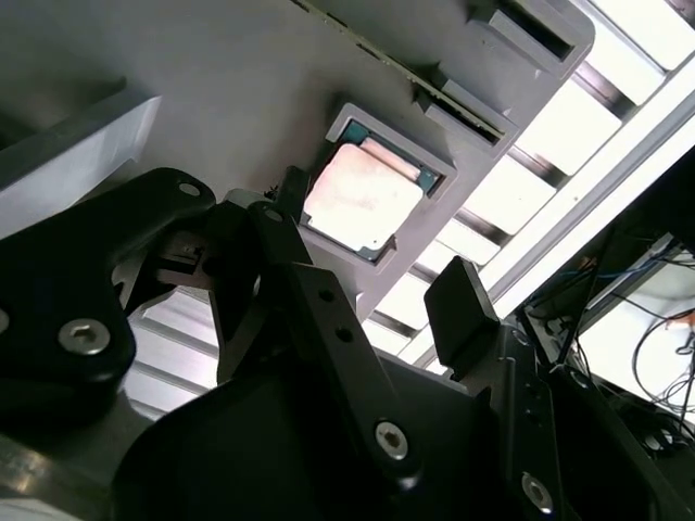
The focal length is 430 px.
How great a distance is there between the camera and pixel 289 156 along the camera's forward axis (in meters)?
0.195

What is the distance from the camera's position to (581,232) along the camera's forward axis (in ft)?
0.733

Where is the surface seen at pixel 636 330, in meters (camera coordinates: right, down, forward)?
(0.824, 0.204, 1.206)

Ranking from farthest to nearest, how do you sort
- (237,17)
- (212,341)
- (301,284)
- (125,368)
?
(212,341) → (237,17) → (301,284) → (125,368)

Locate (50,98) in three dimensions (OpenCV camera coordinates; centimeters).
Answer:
(-12.6, -6.9, 18.2)

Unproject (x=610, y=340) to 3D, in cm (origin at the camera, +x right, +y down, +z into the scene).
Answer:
(76.4, 23.6, 123.0)

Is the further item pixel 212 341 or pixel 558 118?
pixel 212 341

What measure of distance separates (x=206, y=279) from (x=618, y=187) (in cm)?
20.1

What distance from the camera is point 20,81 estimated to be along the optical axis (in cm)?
17.9

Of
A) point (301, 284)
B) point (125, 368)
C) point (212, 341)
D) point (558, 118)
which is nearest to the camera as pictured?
point (125, 368)

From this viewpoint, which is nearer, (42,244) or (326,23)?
(42,244)

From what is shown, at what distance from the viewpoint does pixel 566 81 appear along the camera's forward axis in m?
0.176

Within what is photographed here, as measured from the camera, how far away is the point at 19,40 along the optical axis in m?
0.170

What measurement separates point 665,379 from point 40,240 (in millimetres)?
1683

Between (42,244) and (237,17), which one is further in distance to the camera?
(237,17)

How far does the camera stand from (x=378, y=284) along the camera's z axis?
0.235m

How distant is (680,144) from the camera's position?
19.8 centimetres

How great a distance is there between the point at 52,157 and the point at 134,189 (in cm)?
4.6

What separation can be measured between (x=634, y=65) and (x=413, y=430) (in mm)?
192

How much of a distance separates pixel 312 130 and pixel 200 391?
200 millimetres

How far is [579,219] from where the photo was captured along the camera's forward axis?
0.721 ft

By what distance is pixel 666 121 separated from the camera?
0.192 m

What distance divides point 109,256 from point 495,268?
20.5 cm
